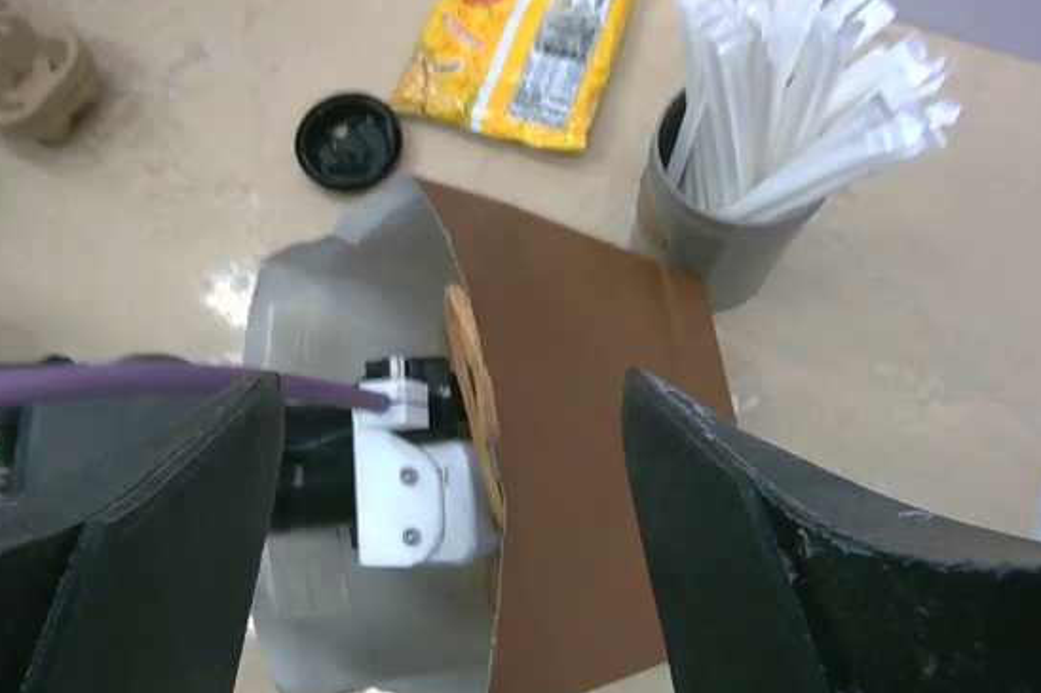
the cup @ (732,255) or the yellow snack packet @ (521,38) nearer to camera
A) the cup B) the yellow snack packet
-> A)
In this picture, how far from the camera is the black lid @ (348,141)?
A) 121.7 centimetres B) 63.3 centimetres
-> B)
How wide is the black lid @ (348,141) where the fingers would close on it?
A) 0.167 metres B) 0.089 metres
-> B)
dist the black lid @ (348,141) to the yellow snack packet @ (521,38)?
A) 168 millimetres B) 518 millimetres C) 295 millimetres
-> A)
